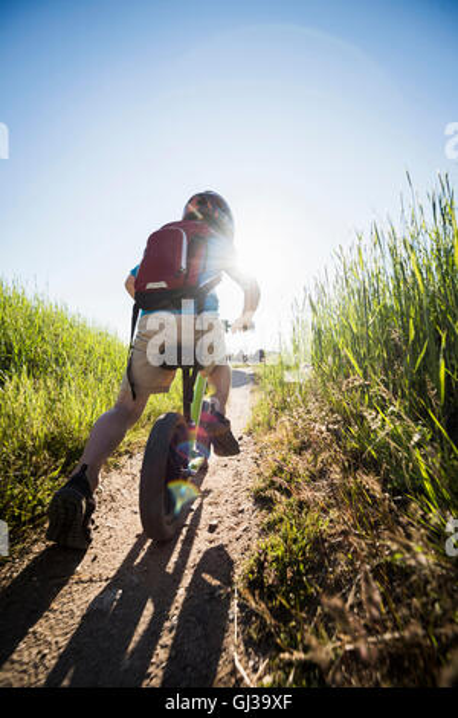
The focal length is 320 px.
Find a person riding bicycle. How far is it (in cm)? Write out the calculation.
Position in the image: (159, 378)
Edges: (64, 546), (232, 219)
Size in the image = √((232 − 64)² + (546 − 219)²) = 368 px
Real size ≈ 92.8 cm
Depth = focal length × real size / size in the image = 320 × 92.8 / 368 = 80.7 cm
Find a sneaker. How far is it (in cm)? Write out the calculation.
Position in the image: (72, 514)
Edges: (66, 547), (83, 465)
Size in the image = √((83 − 66)² + (547 − 465)²) = 84 px
Real size ≈ 18.1 cm
Depth = focal length × real size / size in the image = 320 × 18.1 / 84 = 69.0 cm
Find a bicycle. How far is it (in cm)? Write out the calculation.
Position in the image: (174, 460)
Edges: (156, 540), (225, 321)
Size in the image = √((225 − 156)² + (540 − 321)²) = 230 px
Real size ≈ 57.3 cm
Depth = focal length × real size / size in the image = 320 × 57.3 / 230 = 79.7 cm
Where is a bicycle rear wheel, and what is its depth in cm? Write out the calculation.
Position in the image: (161, 477)
Edges: (156, 540), (170, 413)
Size in the image = √((170 − 156)² + (540 − 413)²) = 128 px
Real size ≈ 28.4 cm
Depth = focal length × real size / size in the image = 320 × 28.4 / 128 = 71.0 cm
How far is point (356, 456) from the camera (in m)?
0.79
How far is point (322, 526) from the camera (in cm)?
64.8
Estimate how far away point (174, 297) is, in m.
0.76
